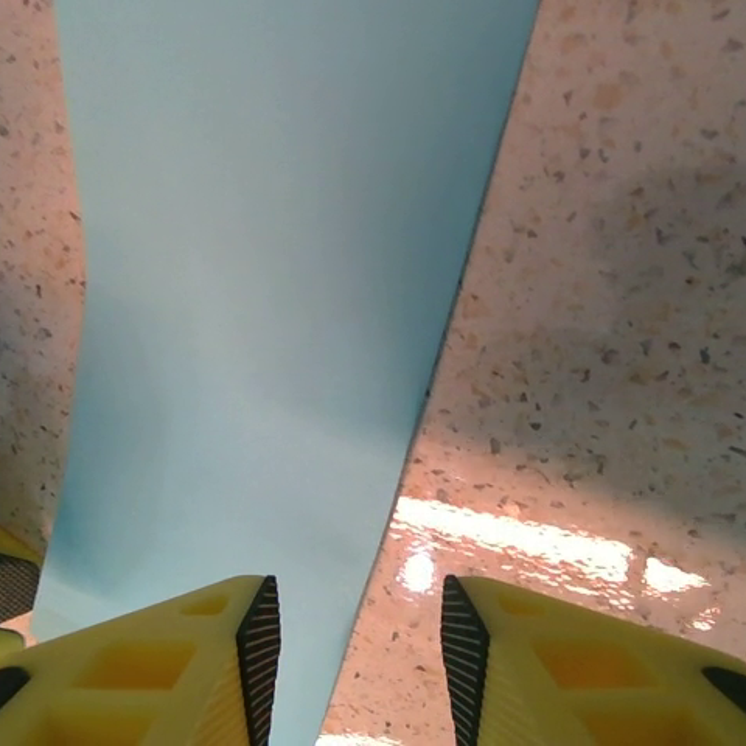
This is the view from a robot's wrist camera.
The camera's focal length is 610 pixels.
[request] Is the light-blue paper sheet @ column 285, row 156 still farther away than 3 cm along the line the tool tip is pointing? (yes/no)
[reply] yes
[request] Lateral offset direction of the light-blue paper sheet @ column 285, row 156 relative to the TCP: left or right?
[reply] Left!
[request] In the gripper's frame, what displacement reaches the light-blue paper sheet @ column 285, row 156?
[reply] 1.5 cm left / 5.8 cm up / 6.4 cm forward
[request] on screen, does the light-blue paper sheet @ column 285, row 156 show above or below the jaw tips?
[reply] Above
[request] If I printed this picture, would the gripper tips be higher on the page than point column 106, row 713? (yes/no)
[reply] Yes
